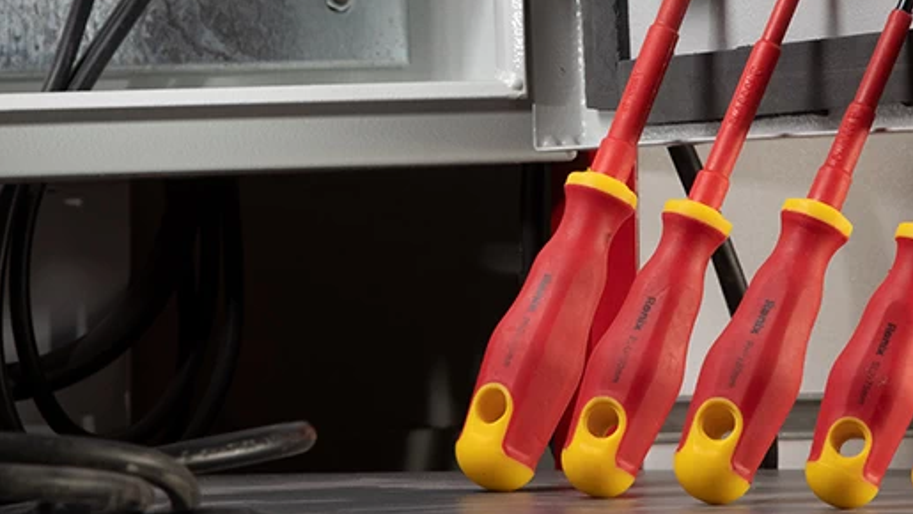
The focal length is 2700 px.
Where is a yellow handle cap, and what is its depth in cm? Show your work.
Position in the image: (490, 442)
Edges: (484, 385), (497, 491)
Apparent span = √((497 − 484)² + (491 − 385)²) = 107 px
Actual span ≈ 3.4 cm
Distance = focal length × actual span / apparent span = 2700 × 3.4 / 107 = 85.8 cm
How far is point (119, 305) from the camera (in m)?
1.23
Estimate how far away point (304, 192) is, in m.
1.28
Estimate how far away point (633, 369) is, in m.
0.83
